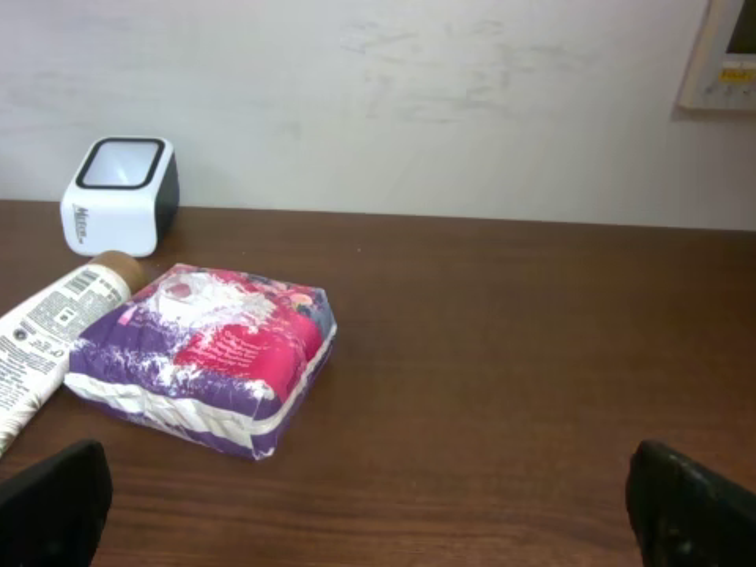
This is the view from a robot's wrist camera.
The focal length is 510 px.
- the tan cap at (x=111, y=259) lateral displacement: left by 20.0 cm
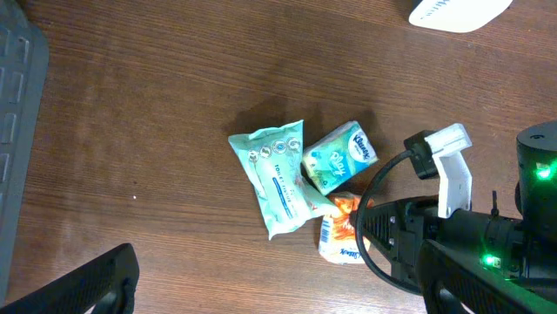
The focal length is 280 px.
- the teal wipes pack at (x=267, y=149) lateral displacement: left by 1.2 cm
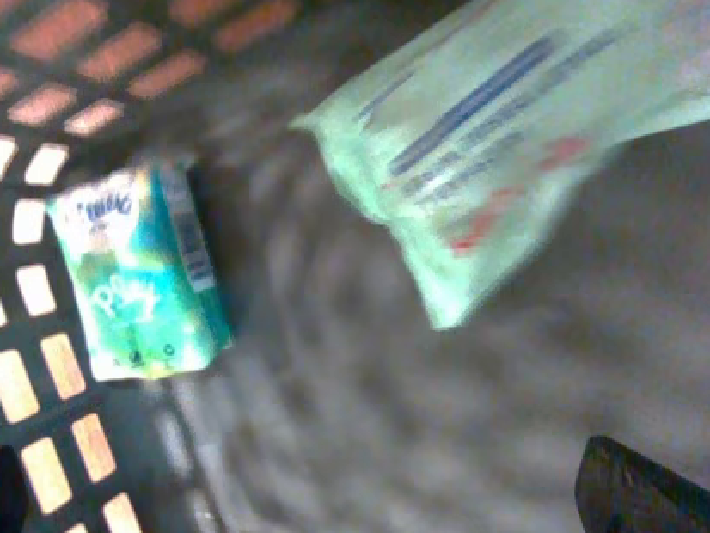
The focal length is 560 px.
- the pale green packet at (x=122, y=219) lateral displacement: left by 6.3 cm
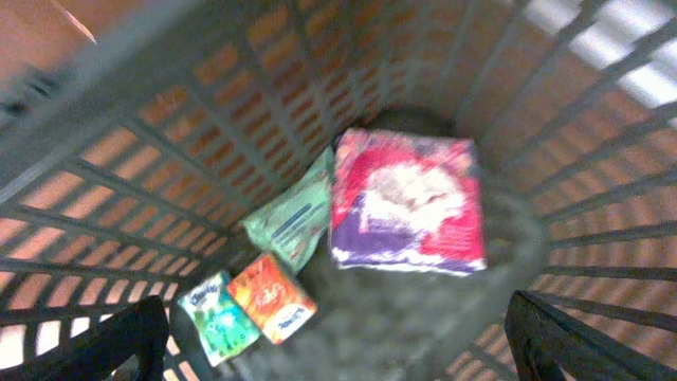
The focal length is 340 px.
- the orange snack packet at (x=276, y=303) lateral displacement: left by 5.9 cm
